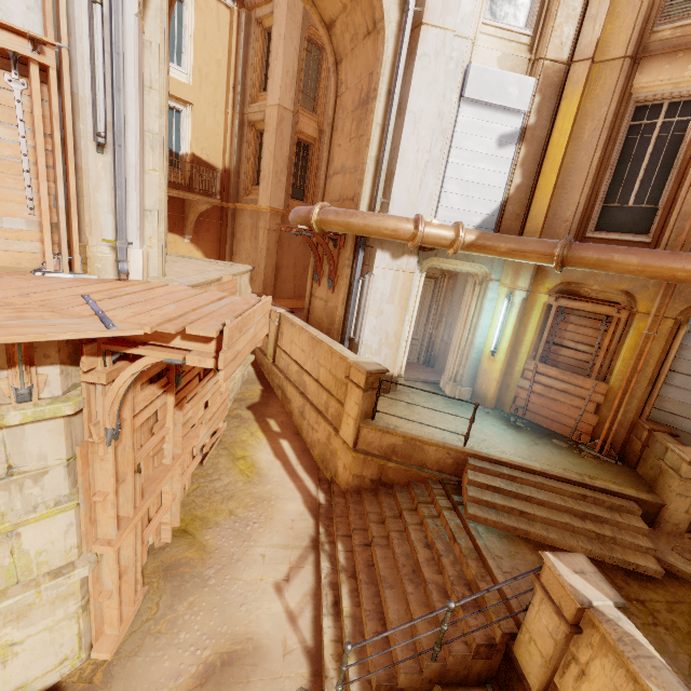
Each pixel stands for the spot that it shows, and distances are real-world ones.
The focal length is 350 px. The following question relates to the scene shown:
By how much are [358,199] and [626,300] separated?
6.17 m

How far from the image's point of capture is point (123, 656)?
4.82 metres

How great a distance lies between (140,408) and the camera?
4.67 metres

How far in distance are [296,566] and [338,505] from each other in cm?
151

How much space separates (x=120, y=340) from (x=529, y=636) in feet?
19.1

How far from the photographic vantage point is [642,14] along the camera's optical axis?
6.66m

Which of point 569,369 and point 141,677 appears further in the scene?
point 569,369

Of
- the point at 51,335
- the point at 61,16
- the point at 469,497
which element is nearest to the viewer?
the point at 51,335

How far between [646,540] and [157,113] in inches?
432

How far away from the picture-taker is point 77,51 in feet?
14.2

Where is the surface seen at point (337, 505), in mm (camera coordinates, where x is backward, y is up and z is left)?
(-7535, -3497, 177)

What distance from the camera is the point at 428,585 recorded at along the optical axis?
17.2ft

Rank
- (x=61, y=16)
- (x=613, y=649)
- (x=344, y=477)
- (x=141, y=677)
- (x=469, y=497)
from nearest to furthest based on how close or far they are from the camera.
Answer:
(x=613, y=649) → (x=61, y=16) → (x=141, y=677) → (x=469, y=497) → (x=344, y=477)

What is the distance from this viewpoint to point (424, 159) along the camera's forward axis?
7570 mm

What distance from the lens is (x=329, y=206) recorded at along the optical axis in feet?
26.8

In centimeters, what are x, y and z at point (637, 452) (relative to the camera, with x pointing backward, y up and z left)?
(-717, -223, -606)

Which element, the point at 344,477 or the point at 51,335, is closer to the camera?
the point at 51,335

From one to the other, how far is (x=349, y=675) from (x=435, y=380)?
286 inches

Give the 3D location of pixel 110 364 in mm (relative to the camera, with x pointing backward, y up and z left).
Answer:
(-3781, -207, 2570)

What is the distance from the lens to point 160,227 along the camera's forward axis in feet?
21.1

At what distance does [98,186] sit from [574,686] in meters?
8.27

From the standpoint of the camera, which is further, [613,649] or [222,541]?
[222,541]

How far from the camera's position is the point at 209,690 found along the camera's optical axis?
4.66 metres
